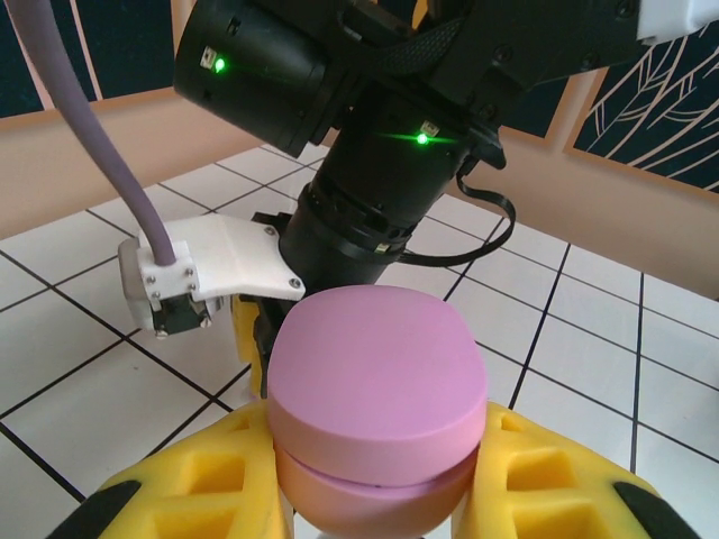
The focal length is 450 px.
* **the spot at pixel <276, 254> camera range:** 22.8cm
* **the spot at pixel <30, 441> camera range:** 29.0cm
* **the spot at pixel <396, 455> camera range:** 6.4cm
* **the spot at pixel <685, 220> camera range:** 61.3cm
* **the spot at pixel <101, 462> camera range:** 28.7cm
